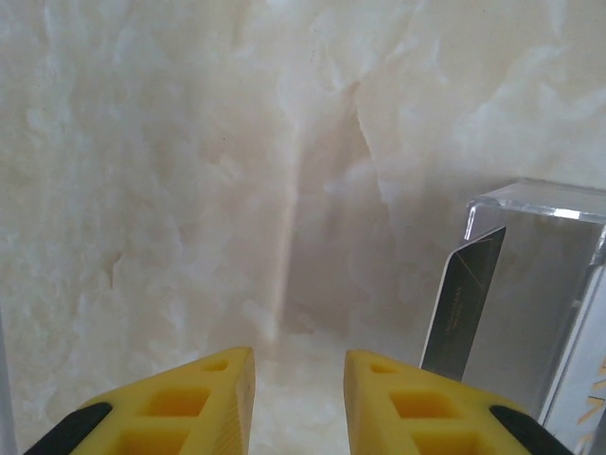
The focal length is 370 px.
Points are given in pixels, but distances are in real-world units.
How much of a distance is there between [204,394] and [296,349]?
13.6 centimetres

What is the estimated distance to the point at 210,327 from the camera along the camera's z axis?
219 mm

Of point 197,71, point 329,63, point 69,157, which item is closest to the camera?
point 329,63

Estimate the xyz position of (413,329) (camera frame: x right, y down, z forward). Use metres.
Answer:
(0.055, 0.047, 0.176)

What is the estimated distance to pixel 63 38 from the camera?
0.21 m

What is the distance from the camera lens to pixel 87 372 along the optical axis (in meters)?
0.27

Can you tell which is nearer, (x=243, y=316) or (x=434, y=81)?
(x=434, y=81)

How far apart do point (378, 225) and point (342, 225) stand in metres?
0.02

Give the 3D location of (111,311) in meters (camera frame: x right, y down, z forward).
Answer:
(-0.123, 0.053, 0.245)

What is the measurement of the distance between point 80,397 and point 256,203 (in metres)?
0.23

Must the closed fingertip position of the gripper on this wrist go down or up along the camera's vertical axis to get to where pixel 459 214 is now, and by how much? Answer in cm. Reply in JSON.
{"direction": "up", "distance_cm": 4.1}

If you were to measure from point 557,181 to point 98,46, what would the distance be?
231 millimetres

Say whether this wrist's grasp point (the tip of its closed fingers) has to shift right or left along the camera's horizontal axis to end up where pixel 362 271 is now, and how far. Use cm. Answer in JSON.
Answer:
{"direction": "right", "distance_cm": 3.0}

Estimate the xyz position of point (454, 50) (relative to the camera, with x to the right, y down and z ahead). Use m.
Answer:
(0.062, -0.070, 0.144)

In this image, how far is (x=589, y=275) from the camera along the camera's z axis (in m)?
0.10

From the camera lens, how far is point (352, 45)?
15.6cm

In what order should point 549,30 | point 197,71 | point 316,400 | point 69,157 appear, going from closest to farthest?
1. point 549,30
2. point 197,71
3. point 316,400
4. point 69,157

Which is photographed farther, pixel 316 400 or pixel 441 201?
pixel 316 400

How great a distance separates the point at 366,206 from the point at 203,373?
0.12 metres

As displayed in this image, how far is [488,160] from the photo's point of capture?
0.15 metres

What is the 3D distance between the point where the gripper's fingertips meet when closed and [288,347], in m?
0.11

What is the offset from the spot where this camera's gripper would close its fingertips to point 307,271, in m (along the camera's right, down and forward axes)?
(0.004, -0.014, 0.095)

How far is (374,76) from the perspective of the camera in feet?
0.51

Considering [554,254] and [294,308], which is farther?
[294,308]

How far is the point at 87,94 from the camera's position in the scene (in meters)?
0.21

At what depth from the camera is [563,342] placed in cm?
10.2

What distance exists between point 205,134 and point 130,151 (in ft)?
0.17
